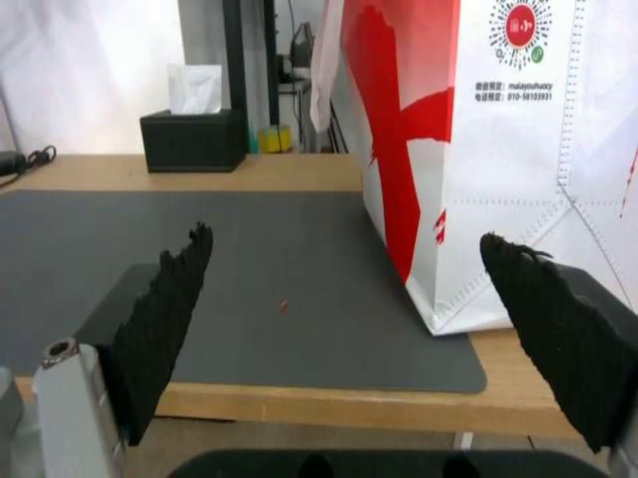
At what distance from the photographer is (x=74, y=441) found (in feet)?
0.183

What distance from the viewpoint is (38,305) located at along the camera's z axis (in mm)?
357

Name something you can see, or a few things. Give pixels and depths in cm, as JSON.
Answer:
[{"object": "bag", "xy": [505, 153], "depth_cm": 25.5}, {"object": "dark mat", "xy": [266, 265], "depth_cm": 41.8}, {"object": "small red crumb", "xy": [284, 306], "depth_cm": 34.7}]

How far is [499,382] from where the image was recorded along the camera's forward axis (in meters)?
0.267

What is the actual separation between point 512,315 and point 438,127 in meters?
0.177

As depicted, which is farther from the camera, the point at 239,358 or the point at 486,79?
the point at 239,358

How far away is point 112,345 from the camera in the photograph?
0.222 ft

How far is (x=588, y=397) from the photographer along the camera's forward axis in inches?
3.10

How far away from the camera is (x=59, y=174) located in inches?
28.93

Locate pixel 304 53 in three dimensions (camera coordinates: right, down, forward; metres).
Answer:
(-0.126, -1.050, 2.436)

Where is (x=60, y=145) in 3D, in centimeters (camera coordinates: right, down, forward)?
(-74.7, -20.1, 91.7)

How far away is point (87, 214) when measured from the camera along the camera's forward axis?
548 mm

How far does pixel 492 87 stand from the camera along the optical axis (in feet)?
0.804

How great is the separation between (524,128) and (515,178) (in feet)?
0.097

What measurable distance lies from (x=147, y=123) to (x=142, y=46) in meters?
0.228

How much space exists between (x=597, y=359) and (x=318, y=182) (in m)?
0.616

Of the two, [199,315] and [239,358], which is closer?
[239,358]

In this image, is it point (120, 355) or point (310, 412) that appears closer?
point (120, 355)
